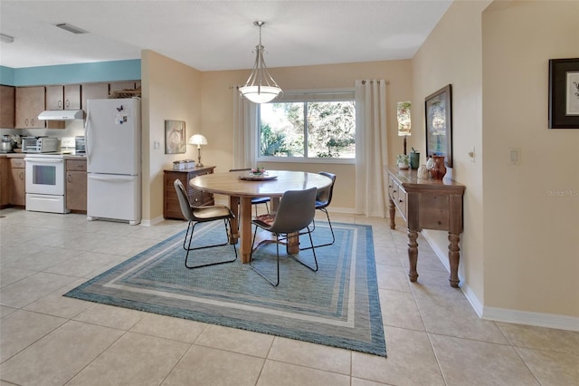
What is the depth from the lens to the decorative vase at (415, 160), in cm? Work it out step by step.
Opposite edges: (414, 150), (414, 169)
True size across the line of sight ≈ 22.4 cm
Size in the image = 169 - 150 = 19 px
Focal length ≈ 300 px
Distance from the camera = focal length * true size / size in the image = 300 * 22.4 / 19 = 353.7 cm
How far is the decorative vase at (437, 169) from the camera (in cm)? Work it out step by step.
Opposite edges: (439, 155), (437, 180)
True size across the line of sight ≈ 22.6 cm
Size in the image = sqrt((439 - 437)^2 + (180 - 155)^2) = 25 px
Distance from the camera = focal length * true size / size in the image = 300 * 22.6 / 25 = 271.2 cm
